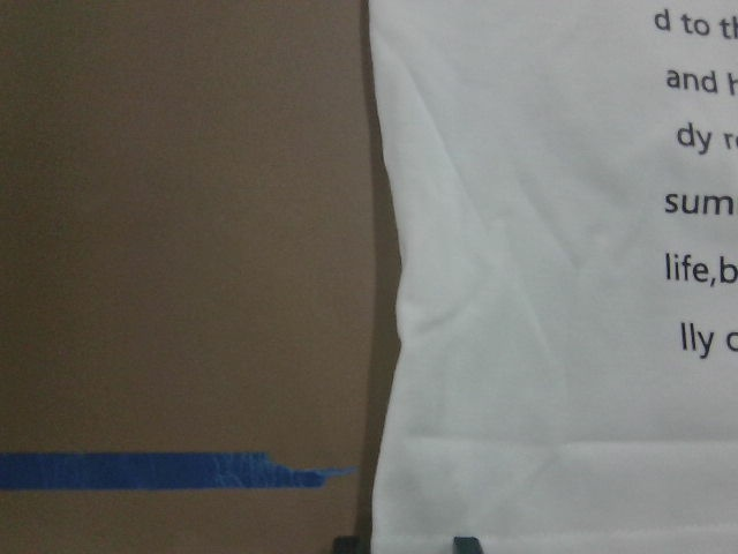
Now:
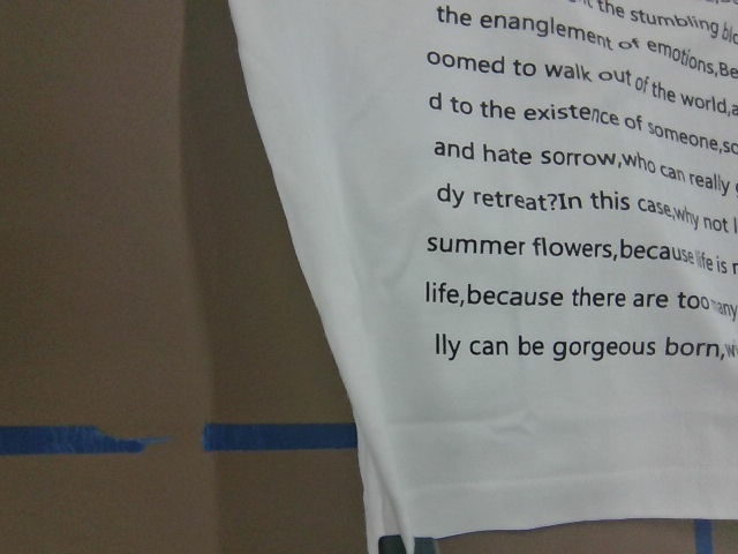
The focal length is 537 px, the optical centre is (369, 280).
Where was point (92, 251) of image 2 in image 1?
[253, 234]
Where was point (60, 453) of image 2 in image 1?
[225, 487]
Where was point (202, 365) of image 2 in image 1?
[389, 375]
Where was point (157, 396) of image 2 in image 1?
[337, 415]
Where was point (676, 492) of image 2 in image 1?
out of view
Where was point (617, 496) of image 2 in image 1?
out of view
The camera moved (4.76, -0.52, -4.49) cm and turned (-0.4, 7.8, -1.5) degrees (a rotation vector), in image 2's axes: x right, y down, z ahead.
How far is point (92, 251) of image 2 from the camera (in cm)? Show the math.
Same point in image 1: (253, 234)
Lens distortion: small
Corrected for the turn = (253, 234) rotated by (0.4, -7.8, 1.5) degrees = (175, 224)
Disparity in x = 175 - 92 = 83 px
Pixels from centre = 175 - 369 = -194 px
Depth = (focal length × move right - pixels from centre × move ahead) / disparity = (537 × 4.76 - (-194) × (-4.49)) / 83 = (2556.12 - 871.06) / 83 = 1685.06 / 83 = 20.3 cm
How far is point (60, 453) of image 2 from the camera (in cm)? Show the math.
Same point in image 1: (225, 487)
Lens distortion: small
Corrected for the turn = (225, 487) rotated by (0.4, -7.8, 1.5) degrees = (138, 488)
Disparity in x = 138 - 60 = 78 px
Pixels from centre = 138 - 369 = -231 px
Depth = (focal length × move right - pixels from centre × move ahead) / disparity = (537 × 4.76 - (-231) × (-4.49)) / 78 = (2556.12 - 1037.19) / 78 = 1518.93 / 78 = 19.5 cm
